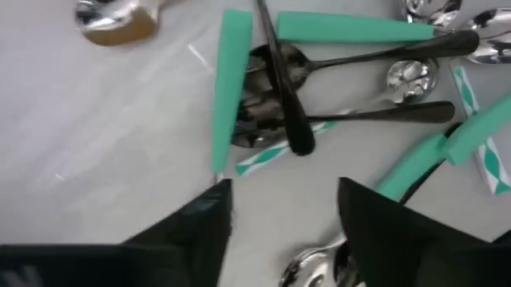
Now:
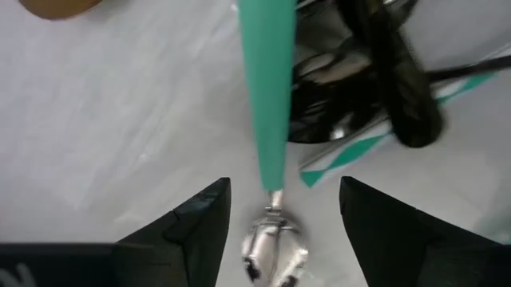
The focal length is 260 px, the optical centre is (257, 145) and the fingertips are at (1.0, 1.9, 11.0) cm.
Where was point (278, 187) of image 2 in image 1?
[220, 171]
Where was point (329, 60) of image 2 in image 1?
[258, 101]
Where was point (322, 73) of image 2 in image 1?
[254, 107]
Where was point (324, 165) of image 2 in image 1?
[250, 162]
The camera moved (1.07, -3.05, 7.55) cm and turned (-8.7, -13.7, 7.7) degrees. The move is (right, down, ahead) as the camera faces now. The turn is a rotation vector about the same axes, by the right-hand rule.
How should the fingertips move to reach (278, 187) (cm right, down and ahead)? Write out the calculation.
In image 1: (220, 171)
Lens distortion: small
Corrected for the turn = (220, 171) rotated by (8.7, 13.7, -7.7) degrees = (284, 132)
Disparity in y = 132 - 187 = -55 px
Pixels from centre = 132 - 145 = -13 px
Depth = (focal length · move down - pixels from centre · move ahead) / disparity = (260 · (-3.05) - (-13) · 7.55) / (-55) = (-793 - (-98.15)) / (-55) = -694.85 / (-55) = 12.6 cm
Right of the camera = (x - centre x) · depth / focal length = (278 - 257) · 12.6 / 260 = 1.0 cm
Down from the camera = (y - centre y) · depth / focal length = (187 - 145) · 12.6 / 260 = 2.0 cm
Offset = (right, down, depth) - fingertips = (1.0, 2.0, 12.6) - (1.0, 1.9, 11.0) = (0.0, 0.1, 1.6) cm
If I closed now, would that point be between the fingertips? maybe
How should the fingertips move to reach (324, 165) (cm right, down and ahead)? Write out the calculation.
In image 1: (250, 162)
Lens distortion: small
Corrected for the turn = (250, 162) rotated by (8.7, 13.7, -7.7) degrees = (313, 119)
Disparity in y = 119 - 165 = -46 px
Pixels from centre = 119 - 145 = -26 px
Depth = (focal length · move down - pixels from centre · move ahead) / disparity = (260 · (-3.05) - (-26) · 7.55) / (-46) = (-793 - (-196.3)) / (-46) = -596.7 / (-46) = 13.0 cm
Right of the camera = (x - centre x) · depth / focal length = (324 - 257) · 13.0 / 260 = 3.4 cm
Down from the camera = (y - centre y) · depth / focal length = (165 - 145) · 13.0 / 260 = 1.0 cm
Offset = (right, down, depth) - fingertips = (3.4, 1.0, 13.0) - (1.0, 1.9, 11.0) = (2.4, -0.9, 2.0) cm
If I closed now, would that point be between the fingertips? no
